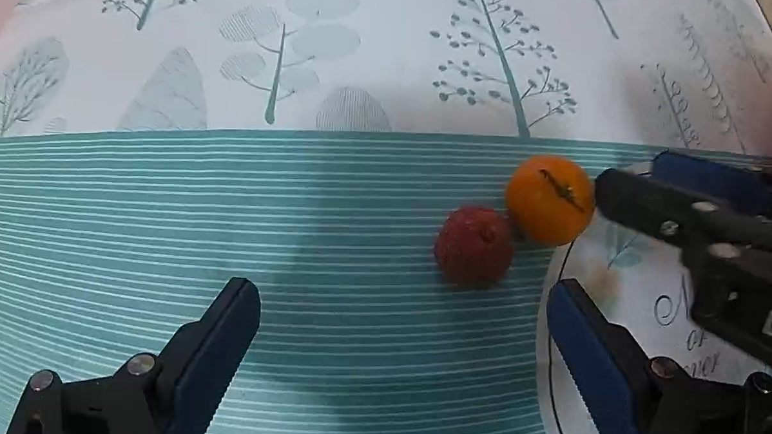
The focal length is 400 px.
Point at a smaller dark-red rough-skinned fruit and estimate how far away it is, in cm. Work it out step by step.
Pixel: (473, 248)
Edges: (473, 205), (473, 288)
Apparent size = 288 - 205 = 83 px
Real size ≈ 3.2 cm
Distance = focal length · real size / apparent size = 400 · 3.2 / 83 = 15.4 cm
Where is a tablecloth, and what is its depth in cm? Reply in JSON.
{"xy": [144, 243], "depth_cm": 14.9}
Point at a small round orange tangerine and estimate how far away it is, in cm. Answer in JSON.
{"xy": [550, 199], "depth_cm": 14.8}
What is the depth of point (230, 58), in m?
0.19
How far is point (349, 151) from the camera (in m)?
0.18
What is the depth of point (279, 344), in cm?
14.3
